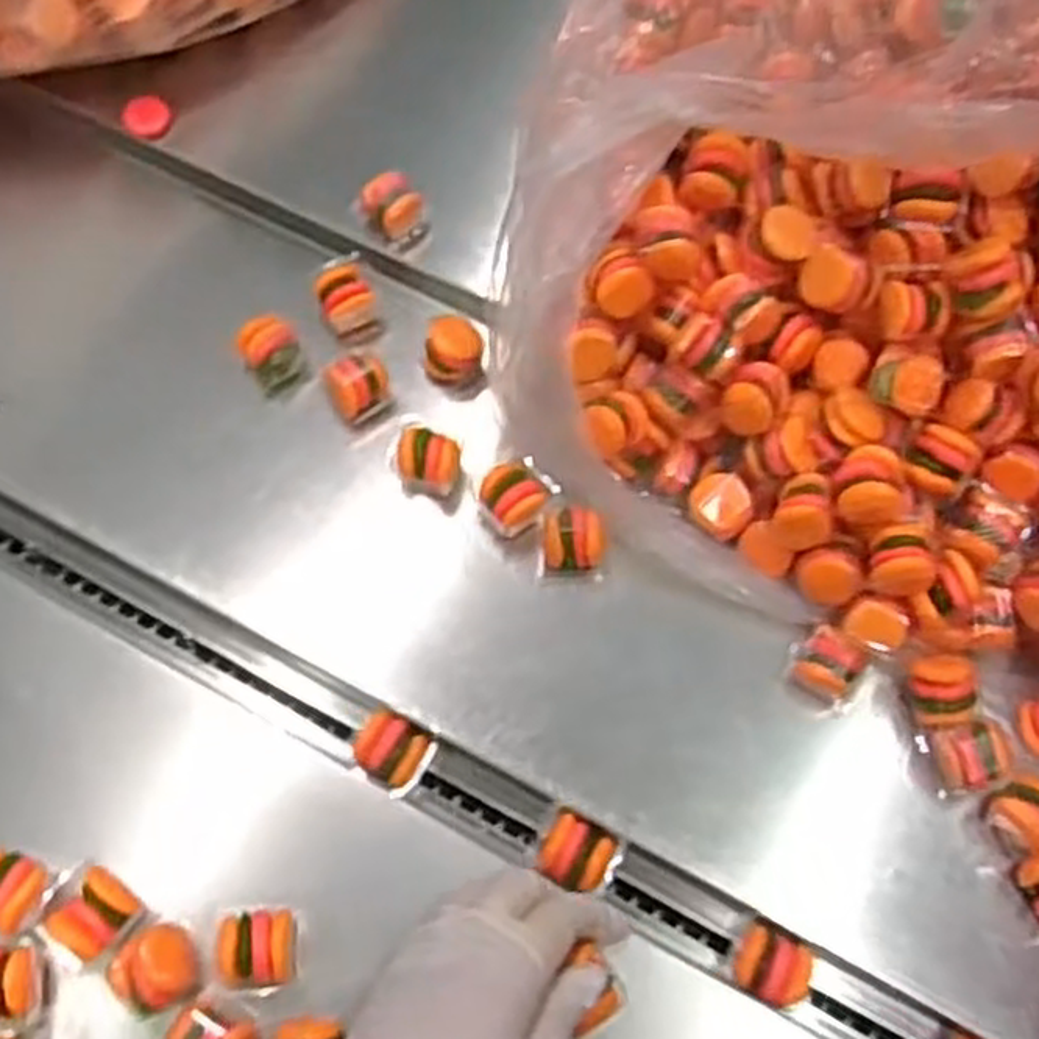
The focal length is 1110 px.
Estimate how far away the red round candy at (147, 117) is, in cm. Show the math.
Edges: (120, 117), (173, 117)
True size ≈ 3.3 cm
Apparent size = 173 − 120 = 53 px
Depth = focal length × true size / apparent size = 1110 × 3.3 / 53 = 69.1 cm
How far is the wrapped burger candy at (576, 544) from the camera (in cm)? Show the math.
Edges: (572, 504), (572, 576)
True size ≈ 3.7 cm
Apparent size = 576 − 504 = 72 px
Depth = focal length × true size / apparent size = 1110 × 3.7 / 72 = 57.0 cm
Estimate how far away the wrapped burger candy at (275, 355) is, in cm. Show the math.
Edges: (253, 318), (291, 386)
True size ≈ 4.4 cm
Apparent size = √((291 − 253)² + (386 − 318)²) = 78 px
Depth = focal length × true size / apparent size = 1110 × 4.4 / 78 = 62.6 cm
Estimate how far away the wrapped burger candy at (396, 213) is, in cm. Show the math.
Edges: (369, 180), (420, 239)
True size ≈ 4.6 cm
Apparent size = √((420 − 369)² + (239 − 180)²) = 78 px
Depth = focal length × true size / apparent size = 1110 × 4.6 / 78 = 65.5 cm
